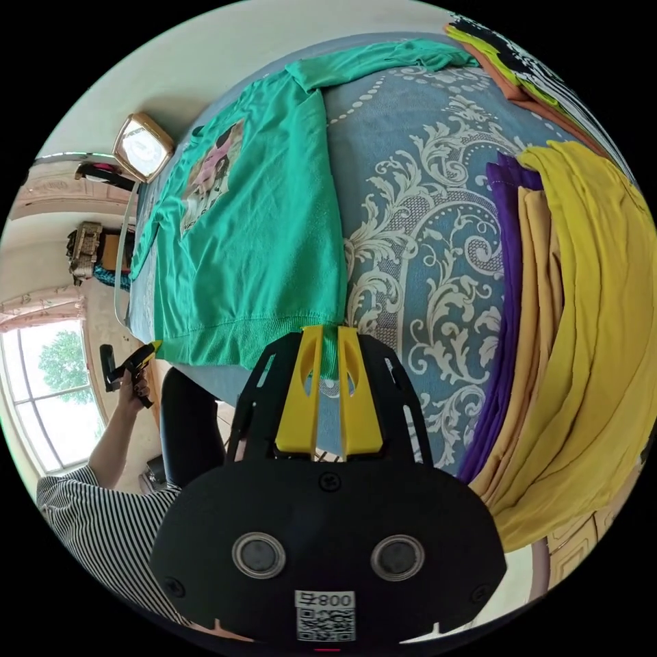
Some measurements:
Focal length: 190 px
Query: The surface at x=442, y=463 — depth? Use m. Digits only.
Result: 0.229
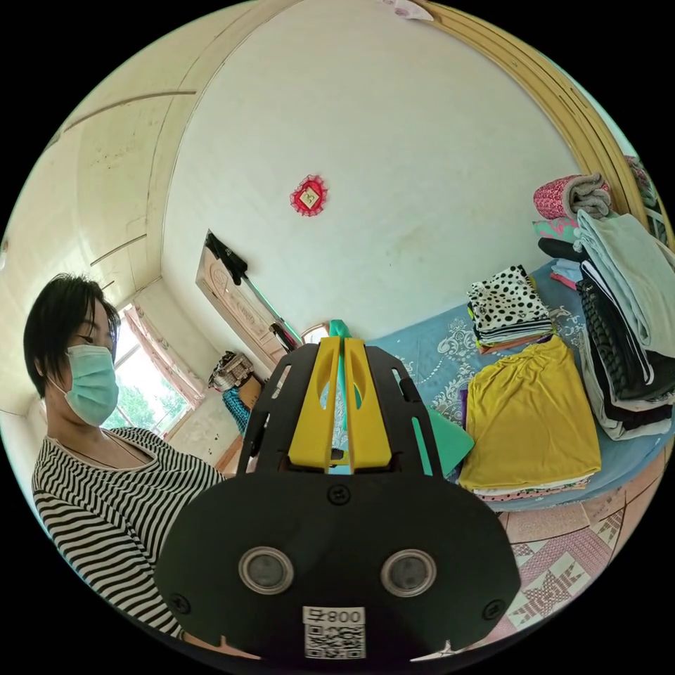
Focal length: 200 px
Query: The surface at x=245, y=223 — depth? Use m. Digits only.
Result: 2.029
